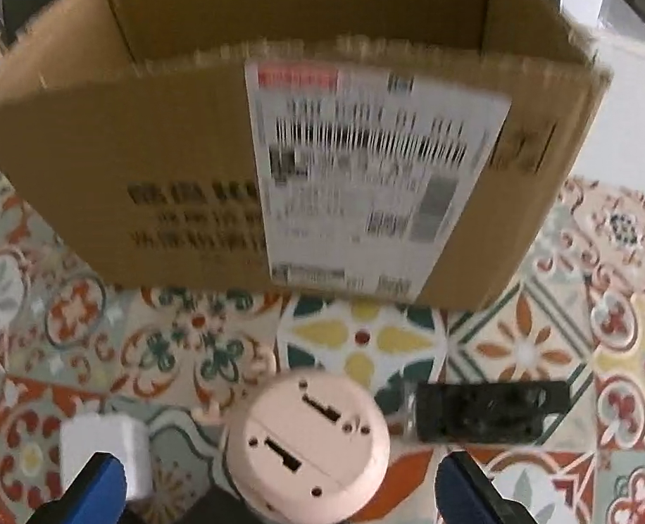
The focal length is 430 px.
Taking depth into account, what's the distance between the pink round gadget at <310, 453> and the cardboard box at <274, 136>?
~122 mm
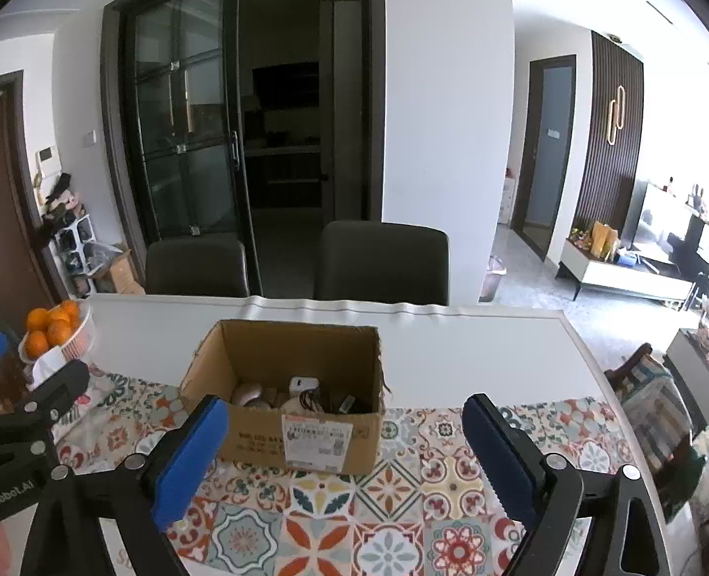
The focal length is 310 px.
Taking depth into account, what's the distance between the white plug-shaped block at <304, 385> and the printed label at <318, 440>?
~139 mm
